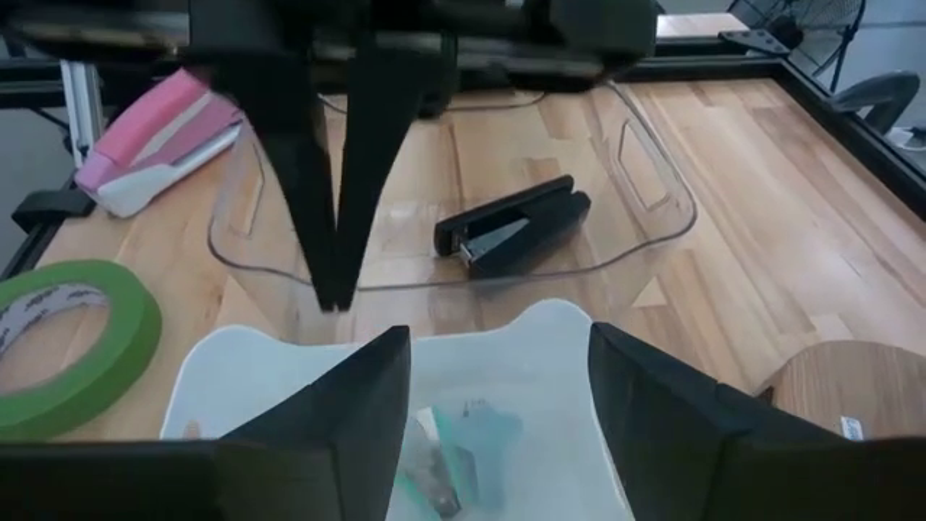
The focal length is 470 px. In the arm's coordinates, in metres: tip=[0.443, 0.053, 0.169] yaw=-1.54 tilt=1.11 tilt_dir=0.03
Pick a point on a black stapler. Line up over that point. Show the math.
Black stapler: pixel (514, 227)
Where the gripper would land: below the picture
Offset right in the picture ~ 0.029 m
Offset up in the picture ~ 0.191 m
Picture right, in the arm's axes = (cos(yaw), sin(yaw)) = (cos(-1.54), sin(-1.54)) = (0.031, -1.000)
Picture up, in the arm's axes = (-sin(yaw), cos(yaw)) = (1.000, 0.031)
Move = offset right * picture right + offset up * picture up = 0.029 * (0.031, -1.000) + 0.191 * (1.000, 0.031) = (0.192, -0.023) m
New position = tip + move = (0.443, 0.053) + (0.192, -0.023) = (0.635, 0.030) m
Length of the move = sqrt(0.192**2 + (-0.023)**2) = 0.193 m
Lined up before the move (within 0.02 m)? 0.193 >= 0.02, so no
